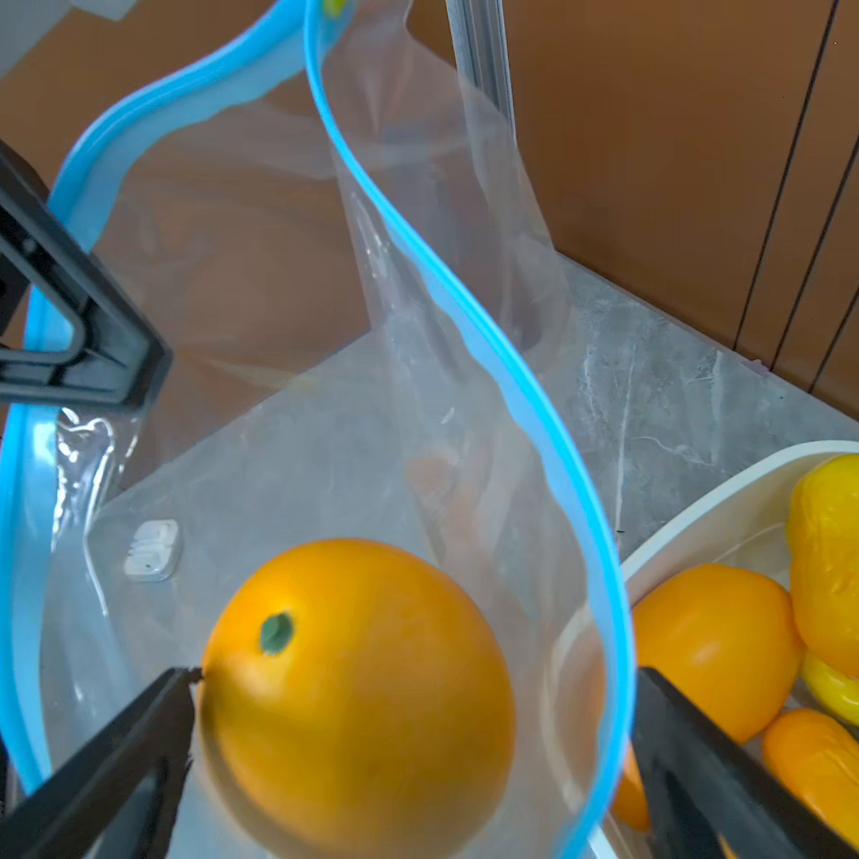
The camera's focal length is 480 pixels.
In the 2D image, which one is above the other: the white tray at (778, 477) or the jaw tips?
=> the white tray at (778, 477)
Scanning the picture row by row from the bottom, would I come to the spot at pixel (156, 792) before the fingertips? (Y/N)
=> Y
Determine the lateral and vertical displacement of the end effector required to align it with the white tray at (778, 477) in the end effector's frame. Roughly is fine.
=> right: 23 cm / down: 8 cm
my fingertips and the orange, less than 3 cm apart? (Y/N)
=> Y
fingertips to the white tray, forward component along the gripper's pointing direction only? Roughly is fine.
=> 20 cm
